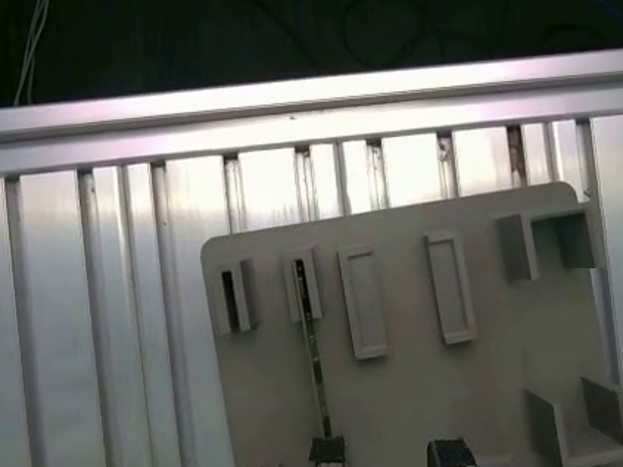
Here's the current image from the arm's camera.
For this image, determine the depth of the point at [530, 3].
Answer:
about 116.4cm
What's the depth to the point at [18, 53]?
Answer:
about 119.9cm
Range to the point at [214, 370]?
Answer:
about 32.2cm
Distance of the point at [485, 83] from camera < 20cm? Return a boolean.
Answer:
false
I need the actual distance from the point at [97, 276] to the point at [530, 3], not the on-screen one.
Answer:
about 112.5cm
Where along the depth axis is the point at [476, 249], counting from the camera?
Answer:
about 31.2cm
